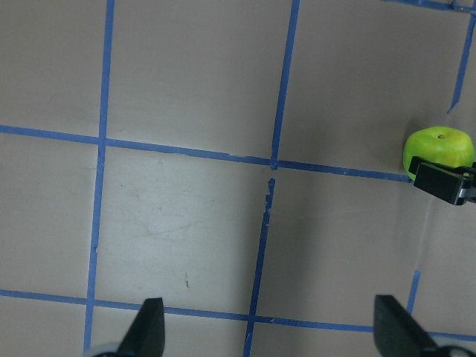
What lateral and vertical jog brings the TCP onto the line toward the green apple in mm? -> 235 mm right / 70 mm up.
How far away along the pointing direction is the green apple from the gripper fingertips in mm? -> 274 mm.
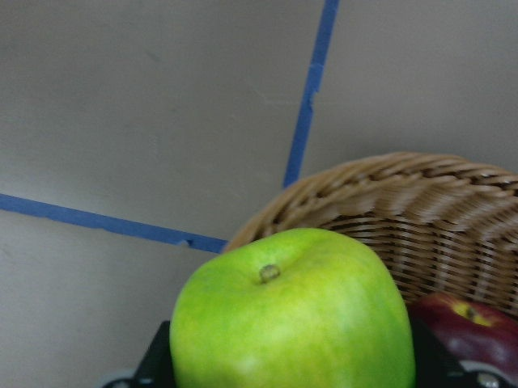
What lateral and vertical jog brings the TCP onto the line toward the basket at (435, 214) in mm? -> 99 mm right / 36 mm up.
How far away along the pointing direction is the basket from the gripper fingertips in mm? -> 83 mm.
